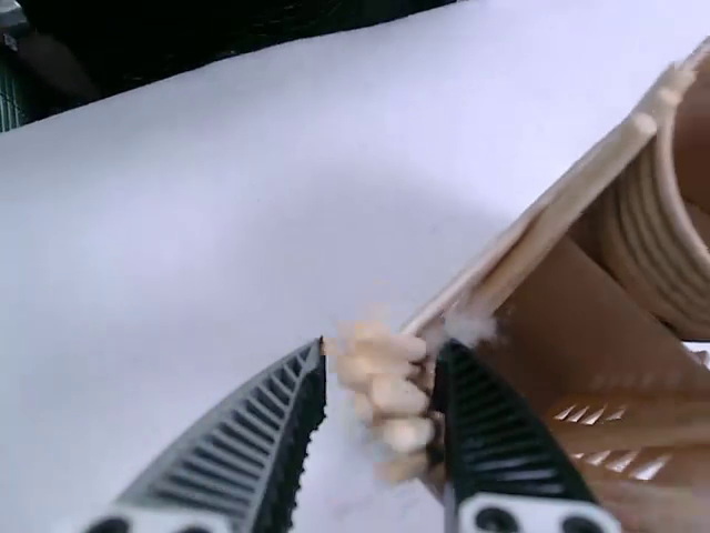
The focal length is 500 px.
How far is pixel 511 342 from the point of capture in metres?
0.243

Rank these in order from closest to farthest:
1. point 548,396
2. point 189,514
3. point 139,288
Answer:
point 189,514 → point 548,396 → point 139,288

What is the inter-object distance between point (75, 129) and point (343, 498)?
27.1 centimetres

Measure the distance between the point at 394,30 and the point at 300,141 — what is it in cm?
9.5

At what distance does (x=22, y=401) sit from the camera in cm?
27.6

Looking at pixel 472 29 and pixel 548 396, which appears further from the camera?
pixel 472 29

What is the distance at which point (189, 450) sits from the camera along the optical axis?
0.297ft

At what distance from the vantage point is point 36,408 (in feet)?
0.902

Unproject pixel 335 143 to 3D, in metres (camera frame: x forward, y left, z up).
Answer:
(0.303, 0.011, 0.075)

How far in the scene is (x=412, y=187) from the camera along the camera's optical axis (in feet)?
0.960

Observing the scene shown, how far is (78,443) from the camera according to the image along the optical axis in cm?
26.9

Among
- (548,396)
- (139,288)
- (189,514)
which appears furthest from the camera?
(139,288)

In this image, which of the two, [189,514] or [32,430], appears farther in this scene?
[32,430]

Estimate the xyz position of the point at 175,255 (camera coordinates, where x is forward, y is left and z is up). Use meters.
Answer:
(0.290, 0.103, 0.007)

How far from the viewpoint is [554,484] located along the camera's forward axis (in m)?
0.083

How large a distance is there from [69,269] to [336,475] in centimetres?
19.3

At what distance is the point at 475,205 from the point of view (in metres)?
0.287

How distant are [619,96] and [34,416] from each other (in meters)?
0.381

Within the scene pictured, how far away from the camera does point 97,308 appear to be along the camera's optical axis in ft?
0.938

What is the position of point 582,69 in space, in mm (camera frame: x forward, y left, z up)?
(307, -140, 121)

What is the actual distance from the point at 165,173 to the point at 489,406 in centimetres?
26.1

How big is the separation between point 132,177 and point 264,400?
0.803 feet
